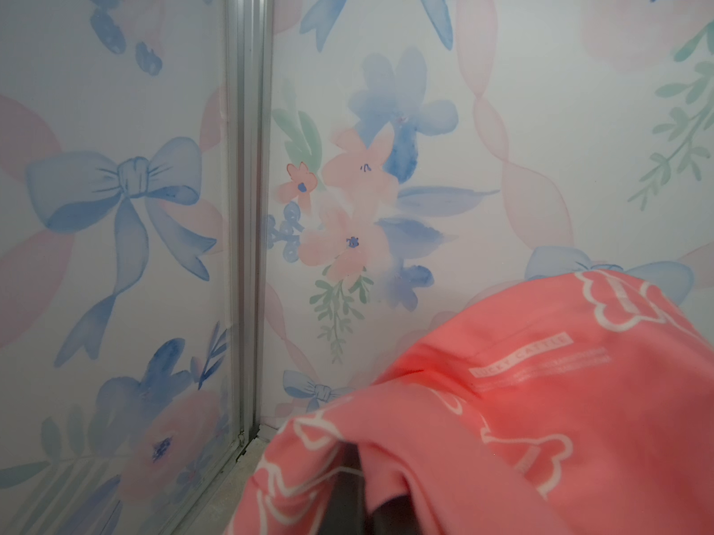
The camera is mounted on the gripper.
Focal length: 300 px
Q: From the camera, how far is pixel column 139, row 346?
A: Close to 30.5 cm.
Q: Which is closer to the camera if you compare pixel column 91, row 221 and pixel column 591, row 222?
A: Pixel column 91, row 221 sits closer.
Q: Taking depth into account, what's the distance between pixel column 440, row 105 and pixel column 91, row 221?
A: Looks like 31.4 cm.
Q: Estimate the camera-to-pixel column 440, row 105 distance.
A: I'd say 29.6 cm.
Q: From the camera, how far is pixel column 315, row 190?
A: Roughly 36.5 cm.
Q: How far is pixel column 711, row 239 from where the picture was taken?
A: About 25.9 cm from the camera.
